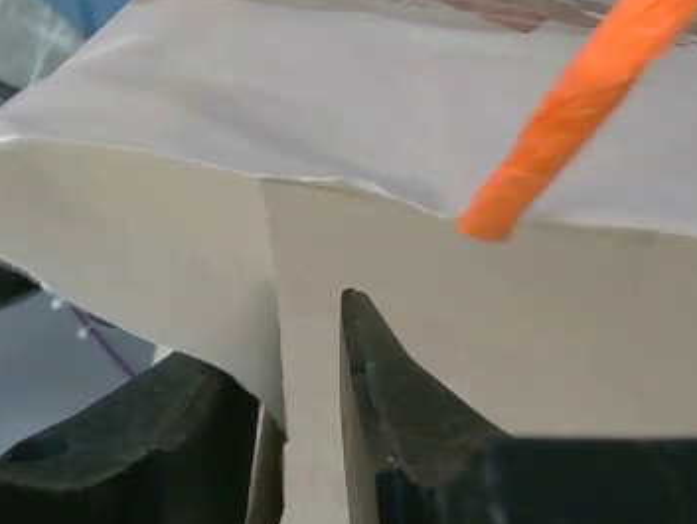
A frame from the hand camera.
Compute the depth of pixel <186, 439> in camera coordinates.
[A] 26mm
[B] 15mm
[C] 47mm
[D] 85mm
[D] 85mm
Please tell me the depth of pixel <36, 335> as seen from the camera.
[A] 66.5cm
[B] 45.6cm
[A] 66.5cm
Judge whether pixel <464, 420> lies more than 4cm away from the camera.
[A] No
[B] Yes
[B] Yes
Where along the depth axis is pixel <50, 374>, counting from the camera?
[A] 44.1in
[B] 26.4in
[B] 26.4in
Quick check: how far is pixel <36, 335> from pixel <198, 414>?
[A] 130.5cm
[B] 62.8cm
[B] 62.8cm
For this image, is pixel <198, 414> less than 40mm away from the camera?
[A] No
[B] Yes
[A] No
